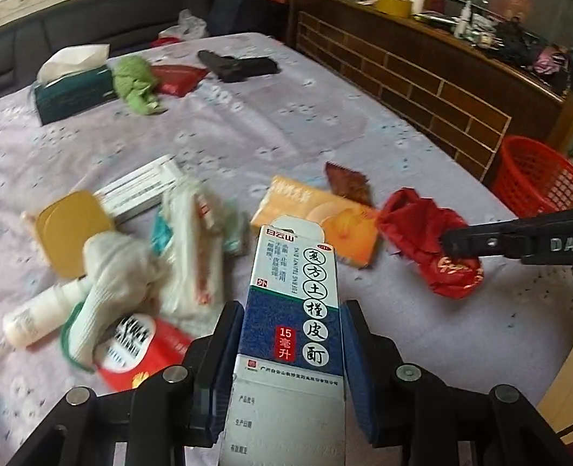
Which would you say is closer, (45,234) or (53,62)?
(45,234)

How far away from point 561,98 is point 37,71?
5.973ft

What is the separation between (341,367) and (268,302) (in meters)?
0.034

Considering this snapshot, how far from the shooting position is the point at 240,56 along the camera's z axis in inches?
24.01

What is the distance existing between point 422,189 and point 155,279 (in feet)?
0.972

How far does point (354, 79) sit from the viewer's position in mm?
1002

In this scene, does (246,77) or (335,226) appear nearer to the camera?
(335,226)

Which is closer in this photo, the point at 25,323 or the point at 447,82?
the point at 25,323

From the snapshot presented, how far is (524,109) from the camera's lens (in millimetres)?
580

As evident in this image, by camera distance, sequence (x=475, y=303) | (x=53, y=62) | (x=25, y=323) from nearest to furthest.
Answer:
(x=25, y=323)
(x=475, y=303)
(x=53, y=62)

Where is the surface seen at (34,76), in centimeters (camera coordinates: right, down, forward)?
(-110.9, -67.1, 102.2)

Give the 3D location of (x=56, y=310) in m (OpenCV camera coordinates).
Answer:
(-0.174, 0.060, 0.203)

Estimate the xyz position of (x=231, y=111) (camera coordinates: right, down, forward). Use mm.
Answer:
(-78, -168, 437)

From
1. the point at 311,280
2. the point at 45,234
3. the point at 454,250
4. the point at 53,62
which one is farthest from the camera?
the point at 53,62

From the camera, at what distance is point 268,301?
117 mm

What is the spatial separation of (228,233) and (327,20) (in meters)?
1.085

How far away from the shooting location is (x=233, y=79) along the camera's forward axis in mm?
520

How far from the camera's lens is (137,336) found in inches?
7.55

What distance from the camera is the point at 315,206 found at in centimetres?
27.4

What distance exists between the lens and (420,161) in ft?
1.290

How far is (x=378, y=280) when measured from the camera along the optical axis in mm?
275

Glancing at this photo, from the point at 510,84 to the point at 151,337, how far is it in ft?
2.687
